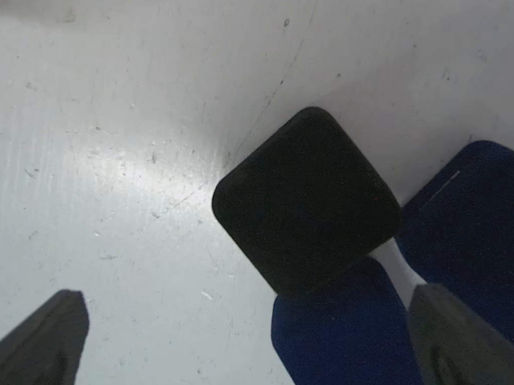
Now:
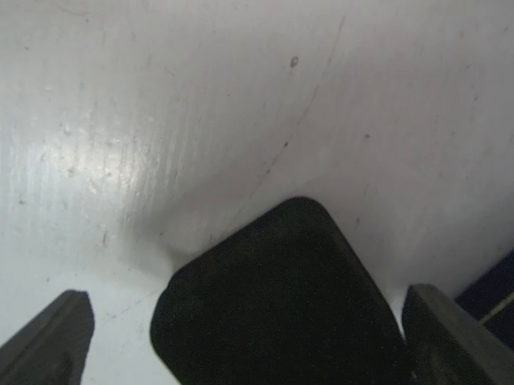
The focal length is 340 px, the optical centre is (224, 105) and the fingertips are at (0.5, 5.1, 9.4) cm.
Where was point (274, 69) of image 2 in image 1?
[272, 28]
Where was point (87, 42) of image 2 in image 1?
[148, 13]
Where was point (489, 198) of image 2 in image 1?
[431, 120]
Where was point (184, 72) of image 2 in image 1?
[212, 31]
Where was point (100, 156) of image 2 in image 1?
[153, 92]
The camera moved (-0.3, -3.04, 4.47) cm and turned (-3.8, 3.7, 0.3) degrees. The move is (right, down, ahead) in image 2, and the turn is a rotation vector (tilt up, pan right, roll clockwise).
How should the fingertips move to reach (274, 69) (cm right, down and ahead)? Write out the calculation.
Match in image 1: (272, 28)
Lens distortion: small, but non-square pixels can throw off triangulation
Depth ≈ 9.8 cm
Right of the camera = (x − centre x) × depth ÷ focal length = (274 − 224) × 9.8 ÷ 340 = 1.4 cm
Down from the camera = (y − centre y) × depth ÷ focal length = (69 − 105) × 9.8 ÷ 340 = -1.0 cm
Offset = (right, down, depth) − fingertips = (1.4, -1.0, 9.8) − (0.5, 5.1, 9.4) = (0.9, -6.1, 0.4) cm
Between the fingers? no
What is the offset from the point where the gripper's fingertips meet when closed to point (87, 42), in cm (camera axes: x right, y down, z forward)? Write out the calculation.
Match in image 1: (148, 13)
Lens distortion: small
With the camera's turn undone = (148, 13) rotated by (3.8, -3.7, -0.3) degrees = (122, -13)
Disparity in y = -13 − 42 = -55 px
Pixels from centre = -13 − 105 = -118 px
Depth = (focal length × move down − pixels from centre × move ahead) ÷ disparity = (340 × (-3.04) − (-118) × 4.47) ÷ (-55) = (-1033.6 − (-527.46)) ÷ (-55) = -506.14 ÷ (-55) = 9.2 cm
Right of the camera = (x − centre x) × depth ÷ focal length = (87 − 224) × 9.2 ÷ 340 = -3.7 cm
Down from the camera = (y − centre y) × depth ÷ focal length = (42 − 105) × 9.2 ÷ 340 = -1.7 cm
Offset = (right, down, depth) − fingertips = (-3.7, -1.7, 9.2) − (0.5, 5.1, 9.4) = (-4.2, -6.8, -0.2) cm
Between the fingers? no
